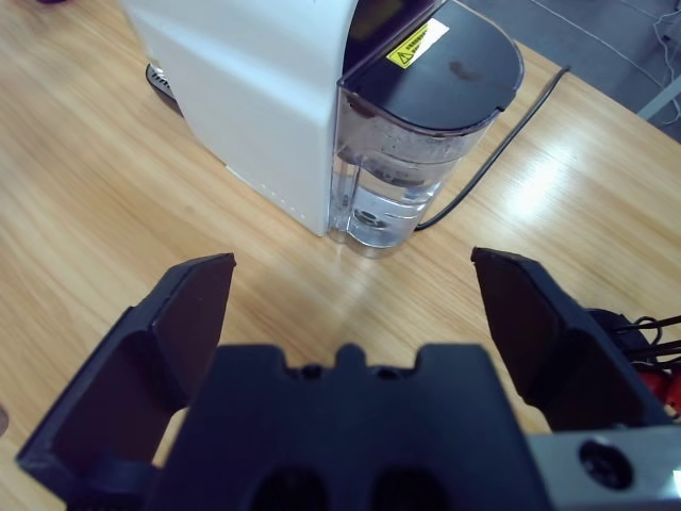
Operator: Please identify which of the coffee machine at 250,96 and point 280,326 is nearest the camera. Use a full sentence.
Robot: Of the coffee machine at 250,96 and point 280,326, the shallower in depth is the coffee machine at 250,96.
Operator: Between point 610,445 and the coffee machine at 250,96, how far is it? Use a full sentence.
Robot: The 3D distance between the coffee machine at 250,96 and point 610,445 comes to 22.2 cm.
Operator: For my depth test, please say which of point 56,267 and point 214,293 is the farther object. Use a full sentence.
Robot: As for point 56,267 and point 214,293, the farther away is point 56,267.
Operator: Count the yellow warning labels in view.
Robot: There is one yellow warning label.
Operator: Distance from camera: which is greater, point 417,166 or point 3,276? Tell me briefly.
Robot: For point 417,166 versus point 3,276, the deeper object is point 3,276.
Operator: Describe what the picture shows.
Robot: A dark two-fingered gripper is open over a light wood-grain table, facing a white and black machine with a clear water tank, with a black cable beside it and some red and black items at the right edge.
